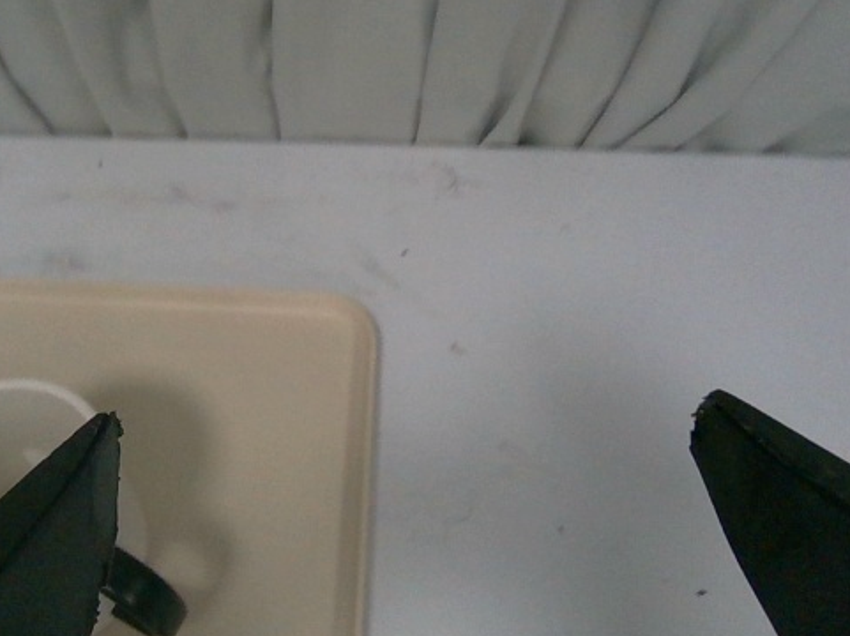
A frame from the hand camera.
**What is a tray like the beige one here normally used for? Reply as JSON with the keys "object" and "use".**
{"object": "tray", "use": "holding or carrying items"}

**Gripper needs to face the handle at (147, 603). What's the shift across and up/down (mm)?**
left 73, then down 171

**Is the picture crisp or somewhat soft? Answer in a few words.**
Somewhat soft and grainy.

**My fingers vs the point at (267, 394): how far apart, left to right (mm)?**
left 38

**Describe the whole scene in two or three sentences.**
A beige tray with rounded corners sits on a white, slightly marked surface, and a pale round object with a black part is on the tray. Pale grey pleated fabric hangs along the far edge of the surface. Two dark gripper fingers reach in from the left and right sides.

